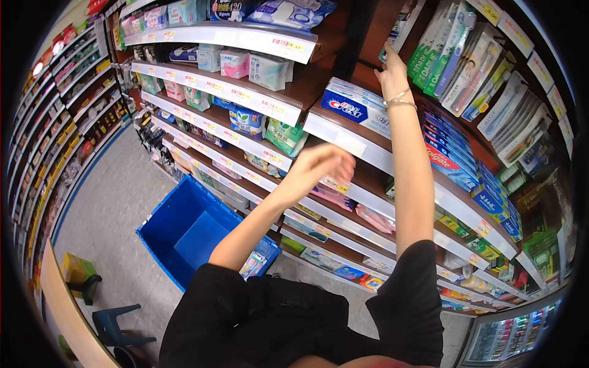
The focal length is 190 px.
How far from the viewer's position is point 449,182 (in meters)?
0.348

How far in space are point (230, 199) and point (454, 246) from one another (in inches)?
43.35

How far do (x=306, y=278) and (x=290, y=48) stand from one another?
143.1 centimetres

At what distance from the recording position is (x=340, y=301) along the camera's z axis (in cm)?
50.5

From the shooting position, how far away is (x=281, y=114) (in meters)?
0.395

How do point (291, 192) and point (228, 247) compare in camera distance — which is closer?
point (291, 192)

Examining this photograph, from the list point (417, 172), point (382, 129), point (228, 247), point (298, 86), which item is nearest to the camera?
point (417, 172)

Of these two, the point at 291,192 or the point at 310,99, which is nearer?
the point at 291,192

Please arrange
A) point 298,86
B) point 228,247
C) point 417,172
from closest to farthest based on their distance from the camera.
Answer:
1. point 417,172
2. point 228,247
3. point 298,86

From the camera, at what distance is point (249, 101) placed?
0.406m

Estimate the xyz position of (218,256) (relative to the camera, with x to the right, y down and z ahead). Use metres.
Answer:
(-0.154, 0.149, 0.333)

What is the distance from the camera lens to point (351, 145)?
371 millimetres

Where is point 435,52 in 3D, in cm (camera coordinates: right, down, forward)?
(24.4, -22.6, 20.1)

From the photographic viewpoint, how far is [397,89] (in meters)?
0.259

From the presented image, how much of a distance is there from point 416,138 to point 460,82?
182mm

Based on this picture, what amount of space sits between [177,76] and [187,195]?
2.179 feet

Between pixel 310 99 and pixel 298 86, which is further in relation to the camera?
pixel 298 86

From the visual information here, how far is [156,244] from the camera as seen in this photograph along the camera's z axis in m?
0.752

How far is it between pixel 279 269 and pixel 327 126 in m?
1.251

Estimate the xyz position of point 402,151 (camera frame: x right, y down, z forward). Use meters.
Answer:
(0.171, -0.049, 0.270)

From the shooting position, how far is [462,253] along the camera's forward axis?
44.2 cm

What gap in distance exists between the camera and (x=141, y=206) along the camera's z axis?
1.349 metres

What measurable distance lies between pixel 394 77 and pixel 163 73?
685 mm
